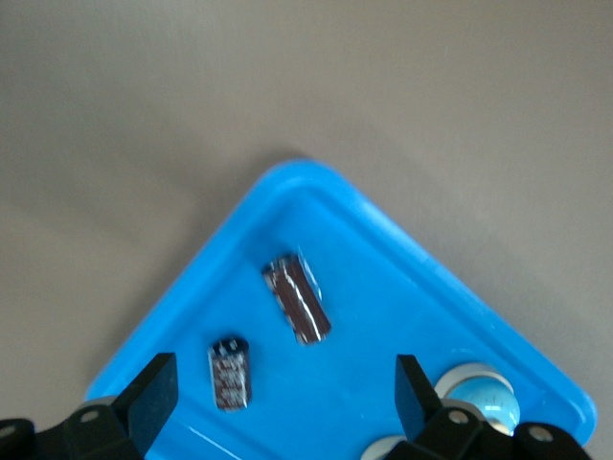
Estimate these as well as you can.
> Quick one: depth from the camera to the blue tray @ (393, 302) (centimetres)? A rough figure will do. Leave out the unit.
29
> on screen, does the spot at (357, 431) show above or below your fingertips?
below
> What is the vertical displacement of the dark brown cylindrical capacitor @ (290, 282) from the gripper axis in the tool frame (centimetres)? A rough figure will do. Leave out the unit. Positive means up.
+2
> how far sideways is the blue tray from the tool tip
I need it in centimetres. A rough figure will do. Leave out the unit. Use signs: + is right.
+8
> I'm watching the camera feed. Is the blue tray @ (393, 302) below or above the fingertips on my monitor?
above
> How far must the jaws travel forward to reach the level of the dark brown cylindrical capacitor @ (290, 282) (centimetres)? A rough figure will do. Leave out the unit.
9
